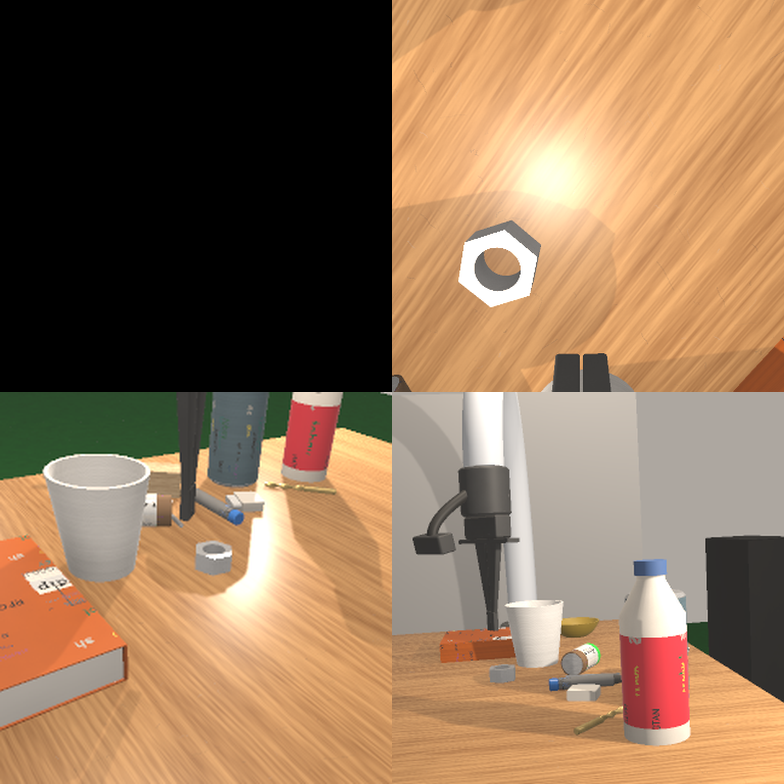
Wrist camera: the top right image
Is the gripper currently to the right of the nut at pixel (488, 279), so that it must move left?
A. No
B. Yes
B
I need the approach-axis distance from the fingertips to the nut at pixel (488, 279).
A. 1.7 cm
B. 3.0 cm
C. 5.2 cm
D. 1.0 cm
C
